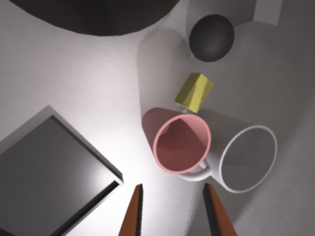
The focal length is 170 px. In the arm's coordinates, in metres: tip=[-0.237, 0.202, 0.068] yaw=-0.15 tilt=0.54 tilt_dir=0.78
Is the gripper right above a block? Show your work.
Block: pixel (194, 91)
Going straight down, the gripper lands at: (136, 131)
Gap right in the image ~ 0.078 m
Gap up in the image ~ 0.057 m
Image right, in the arm's axes = (cos(yaw), sin(yaw)) = (cos(-0.15), sin(-0.15)) = (0.989, -0.149)
Image up, in the arm's axes = (-sin(yaw), cos(yaw)) = (0.149, 0.989)
Move = gap right * image right + gap up * image up = 0.078 * (0.989, -0.149) + 0.057 * (0.149, 0.989) = (0.086, 0.045) m
Target = tip + move = (-0.237, 0.202) + (0.086, 0.045) = (-0.151, 0.247) m
Distance to move = sqrt(0.086**2 + 0.045**2) = 0.097 m
Lined up (within 0.02 m)? 0.097 >= 0.02, so no
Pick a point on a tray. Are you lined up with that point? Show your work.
Tray: pixel (51, 182)
Going straight down, the gripper lands at: (136, 131)
Gap right in the image ~ -0.117 m
Gap up in the image ~ -0.056 m
Image right, in the arm's axes = (cos(yaw), sin(yaw)) = (cos(-0.15), sin(-0.15)) = (0.989, -0.149)
Image up, in the arm's axes = (-sin(yaw), cos(yaw)) = (0.149, 0.989)
Move = gap right * image right + gap up * image up = -0.117 * (0.989, -0.149) + (-0.056) * (0.149, 0.989) = (-0.124, -0.038) m
Target = tip + move = (-0.237, 0.202) + (-0.124, -0.038) = (-0.361, 0.164) m
Distance to move = sqrt((-0.124)**2 + (-0.038)**2) = 0.130 m
Lined up (within 0.02 m)? 0.130 >= 0.02, so no
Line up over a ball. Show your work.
Ball: pixel (211, 38)
Going straight down, the gripper lands at: (136, 131)
Gap right in the image ~ 0.084 m
Gap up in the image ~ 0.121 m
Image right, in the arm's axes = (cos(yaw), sin(yaw)) = (cos(-0.15), sin(-0.15)) = (0.989, -0.149)
Image up, in the arm's axes = (-sin(yaw), cos(yaw)) = (0.149, 0.989)
Move = gap right * image right + gap up * image up = 0.084 * (0.989, -0.149) + 0.121 * (0.149, 0.989) = (0.101, 0.107) m
Target = tip + move = (-0.237, 0.202) + (0.101, 0.107) = (-0.136, 0.309) m
Distance to move = sqrt(0.101**2 + 0.107**2) = 0.147 m
Lined up before the move (within 0.02 m)? 0.147 >= 0.02, so no
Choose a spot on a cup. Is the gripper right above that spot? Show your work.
Cup: pixel (176, 139)
Going straight down, the gripper lands at: (136, 131)
Gap right in the image ~ 0.049 m
Gap up in the image ~ -0.007 m
Image right, in the arm's axes = (cos(yaw), sin(yaw)) = (cos(-0.15), sin(-0.15)) = (0.989, -0.149)
Image up, in the arm's axes = (-sin(yaw), cos(yaw)) = (0.149, 0.989)
Move = gap right * image right + gap up * image up = 0.049 * (0.989, -0.149) + (-0.007) * (0.149, 0.989) = (0.047, -0.014) m
Target = tip + move = (-0.237, 0.202) + (0.047, -0.014) = (-0.190, 0.188) m
Distance to move = sqrt(0.047**2 + (-0.014)**2) = 0.049 m
Lined up (within 0.02 m)? 0.049 >= 0.02, so no
